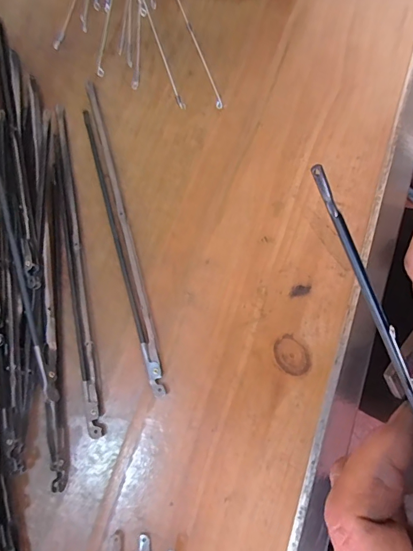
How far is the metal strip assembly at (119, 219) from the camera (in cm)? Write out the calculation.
Endpoints: (87, 88), (162, 396)
Real size ≈ 17.6 cm
Size in pixels = √((162 - 87)² + (396 - 88)²) = 317 px
Focal length ≈ 400 px
Distance = focal length × real size / size in pixels = 400 × 17.6 / 317 = 22.2 cm
